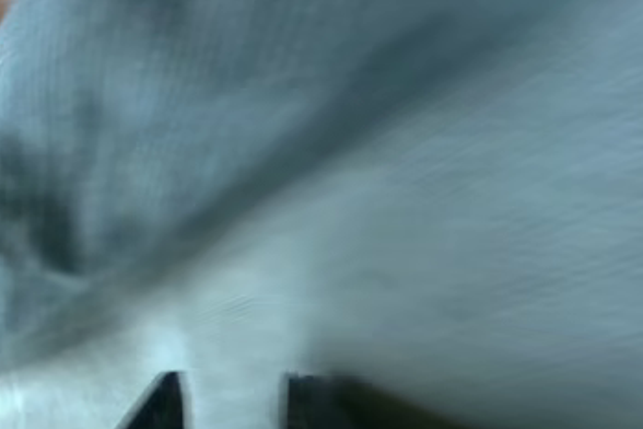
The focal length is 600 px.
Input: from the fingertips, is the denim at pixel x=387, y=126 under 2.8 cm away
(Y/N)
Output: N.
